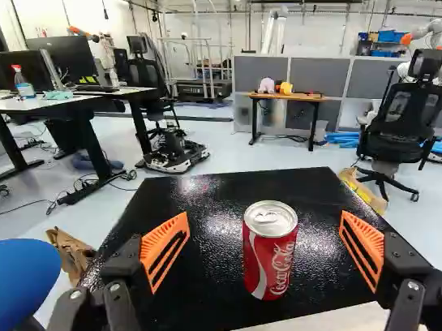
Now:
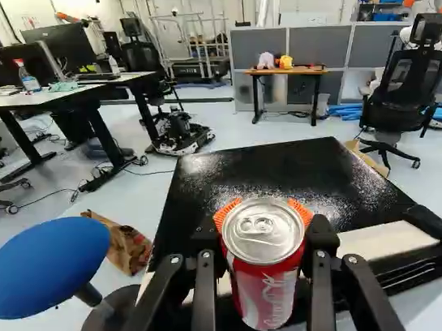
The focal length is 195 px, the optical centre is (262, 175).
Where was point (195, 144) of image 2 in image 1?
[187, 162]
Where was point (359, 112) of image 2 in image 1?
[357, 140]
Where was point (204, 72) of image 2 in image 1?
[207, 93]
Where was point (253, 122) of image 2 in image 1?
[250, 143]
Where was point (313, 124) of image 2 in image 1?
[310, 149]
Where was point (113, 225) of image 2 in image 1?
[78, 248]
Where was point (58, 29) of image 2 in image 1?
[63, 40]
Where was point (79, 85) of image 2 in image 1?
[75, 95]
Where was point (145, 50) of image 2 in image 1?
[148, 67]
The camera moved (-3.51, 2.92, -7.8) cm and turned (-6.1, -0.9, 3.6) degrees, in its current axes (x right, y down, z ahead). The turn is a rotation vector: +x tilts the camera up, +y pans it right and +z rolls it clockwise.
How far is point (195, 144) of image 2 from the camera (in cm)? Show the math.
Same point in image 1: (187, 162)
Lens distortion: small
Corrected for the turn = (187, 162) rotated by (6.1, 0.9, -3.6) degrees = (188, 146)
Shift in x = 188 − 195 = -7 px, too small to triangulate
Depth ≈ 211.5 cm
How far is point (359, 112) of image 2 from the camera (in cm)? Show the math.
Same point in image 1: (357, 140)
Lens distortion: small
Corrected for the turn = (357, 140) rotated by (6.1, 0.9, -3.6) degrees = (360, 111)
Shift in x = 360 − 359 = 1 px, too small to triangulate
Depth ≈ 279.8 cm
